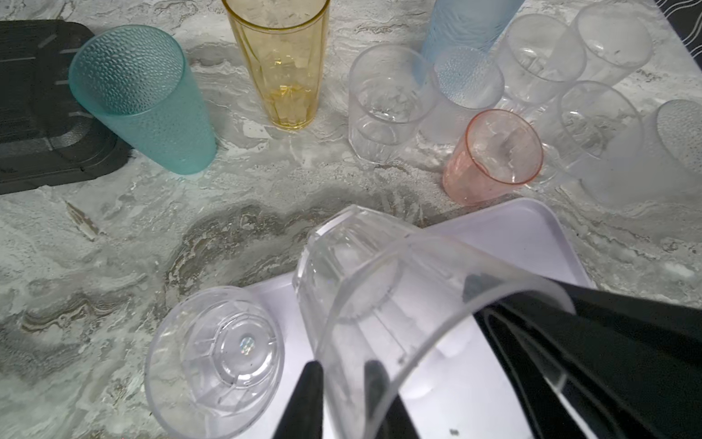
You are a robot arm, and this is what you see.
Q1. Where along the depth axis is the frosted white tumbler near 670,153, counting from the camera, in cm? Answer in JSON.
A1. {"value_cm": 28.5}

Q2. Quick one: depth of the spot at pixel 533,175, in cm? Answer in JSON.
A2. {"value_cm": 27.3}

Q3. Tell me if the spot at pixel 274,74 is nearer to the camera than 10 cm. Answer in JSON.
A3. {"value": false}

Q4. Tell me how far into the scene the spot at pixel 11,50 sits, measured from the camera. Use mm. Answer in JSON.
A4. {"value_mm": 264}

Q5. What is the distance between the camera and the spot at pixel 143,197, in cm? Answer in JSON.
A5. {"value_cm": 30.5}

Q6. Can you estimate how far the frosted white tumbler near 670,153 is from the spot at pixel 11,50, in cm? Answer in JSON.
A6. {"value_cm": 61.2}

